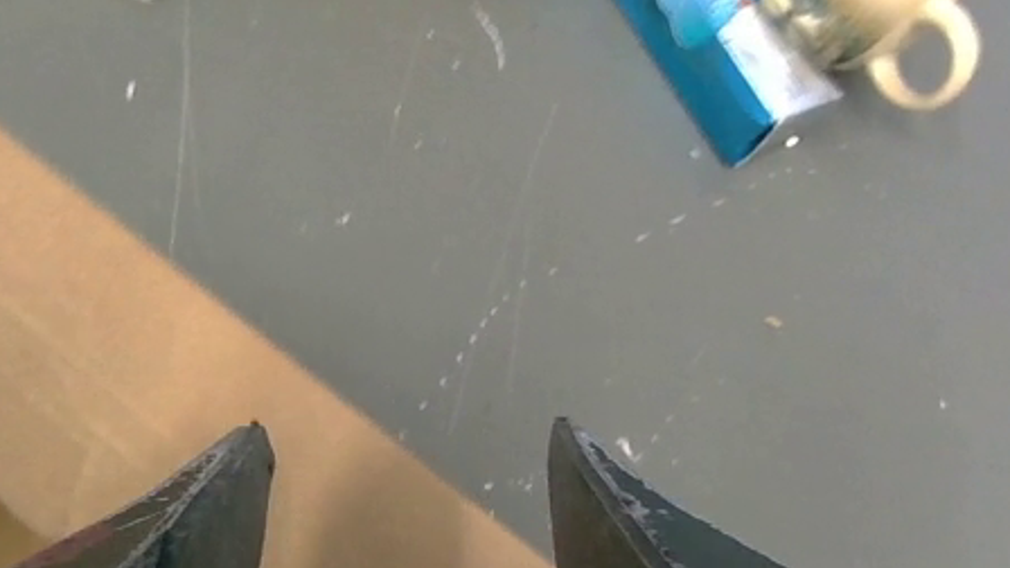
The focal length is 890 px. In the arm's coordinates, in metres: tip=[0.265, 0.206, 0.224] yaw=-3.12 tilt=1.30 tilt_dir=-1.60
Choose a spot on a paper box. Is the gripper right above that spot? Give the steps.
Paper box: at (48, 366)
Where the gripper would land: (377, 491)
Error right in the picture ≈ -0.066 m
Error up in the picture ≈ 0.019 m
Picture right, in the arm's axes = (cos(yaw), sin(yaw)) = (cos(-3.12), sin(-3.12)) = (-1.000, -0.022)
Picture up, in the arm's axes = (-sin(yaw), cos(yaw)) = (0.022, -1.000)
Move = error right × picture right + error up × picture up = -0.066 × (-1.000, -0.022) + 0.019 × (0.022, -1.000) = (0.066, -0.018) m
New position = tip + move = (0.265, 0.206) + (0.066, -0.018) = (0.331, 0.188) m
Distance to move = √(0.066² + (-0.018)²) = 0.068 m
Lined up (within 0.02 m)? 0.068 ≥ 0.02, so no
